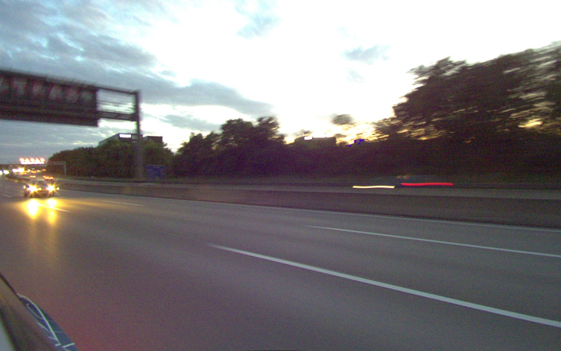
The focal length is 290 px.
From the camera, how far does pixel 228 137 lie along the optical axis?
181ft

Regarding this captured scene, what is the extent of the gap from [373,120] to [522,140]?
22.3 m

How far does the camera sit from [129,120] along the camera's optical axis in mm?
29503

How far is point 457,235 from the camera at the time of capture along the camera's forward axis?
7361 mm

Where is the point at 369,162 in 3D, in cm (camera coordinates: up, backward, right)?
(150, -3839, 1234)

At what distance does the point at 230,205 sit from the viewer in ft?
55.4

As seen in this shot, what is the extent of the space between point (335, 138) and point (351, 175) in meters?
8.61

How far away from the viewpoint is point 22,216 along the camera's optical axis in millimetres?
12274

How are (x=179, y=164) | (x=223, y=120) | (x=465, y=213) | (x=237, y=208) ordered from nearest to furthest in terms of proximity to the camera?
(x=465, y=213), (x=237, y=208), (x=223, y=120), (x=179, y=164)

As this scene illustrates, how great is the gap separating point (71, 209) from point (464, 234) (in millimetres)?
17228

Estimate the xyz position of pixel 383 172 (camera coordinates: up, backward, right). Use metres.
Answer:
(0.31, -37.27, 13.75)

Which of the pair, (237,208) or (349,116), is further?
(349,116)

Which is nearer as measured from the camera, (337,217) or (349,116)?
(337,217)

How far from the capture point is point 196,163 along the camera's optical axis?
67.3 meters

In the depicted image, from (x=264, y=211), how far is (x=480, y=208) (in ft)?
26.7

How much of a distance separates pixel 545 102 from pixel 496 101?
3.91 meters

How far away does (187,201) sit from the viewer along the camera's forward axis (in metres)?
20.1

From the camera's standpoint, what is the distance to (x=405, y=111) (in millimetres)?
36255

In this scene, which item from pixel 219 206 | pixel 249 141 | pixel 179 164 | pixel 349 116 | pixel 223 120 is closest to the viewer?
pixel 219 206

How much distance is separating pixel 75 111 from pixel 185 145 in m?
45.5

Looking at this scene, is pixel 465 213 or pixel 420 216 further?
pixel 420 216

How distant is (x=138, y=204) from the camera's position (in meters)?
18.4

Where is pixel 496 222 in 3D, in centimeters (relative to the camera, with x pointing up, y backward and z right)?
(-148, -930, 702)
